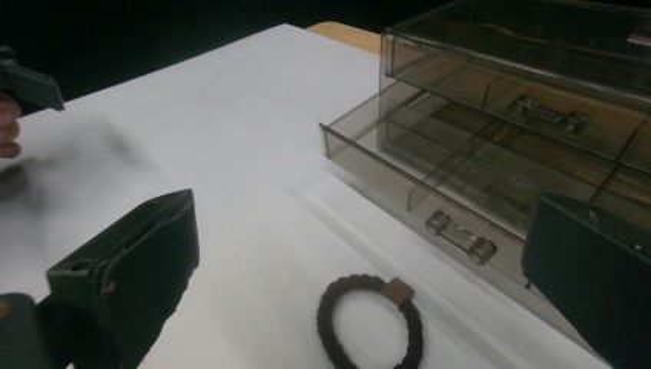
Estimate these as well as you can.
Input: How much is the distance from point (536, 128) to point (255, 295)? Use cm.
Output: 18.8 centimeters
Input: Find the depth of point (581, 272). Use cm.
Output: 7.3 centimeters
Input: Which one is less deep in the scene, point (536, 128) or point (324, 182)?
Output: Point (536, 128)
